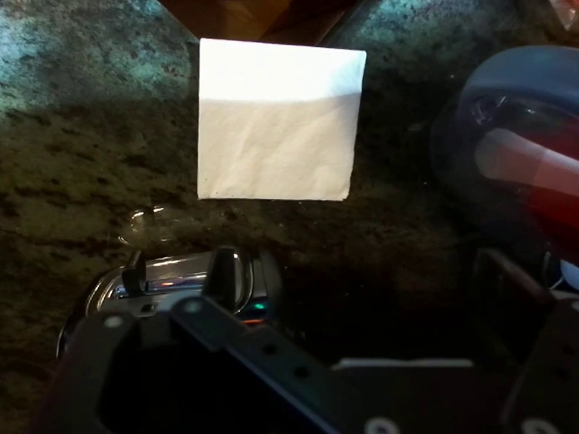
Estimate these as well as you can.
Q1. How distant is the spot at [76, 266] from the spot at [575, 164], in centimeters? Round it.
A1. 43 cm

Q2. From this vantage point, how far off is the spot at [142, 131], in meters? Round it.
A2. 0.41 m

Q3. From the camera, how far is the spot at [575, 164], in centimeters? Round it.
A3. 28 cm

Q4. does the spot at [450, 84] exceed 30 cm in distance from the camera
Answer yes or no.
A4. yes

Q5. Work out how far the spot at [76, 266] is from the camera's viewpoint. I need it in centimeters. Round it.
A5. 44 cm

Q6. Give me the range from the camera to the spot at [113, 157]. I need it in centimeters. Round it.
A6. 41 cm

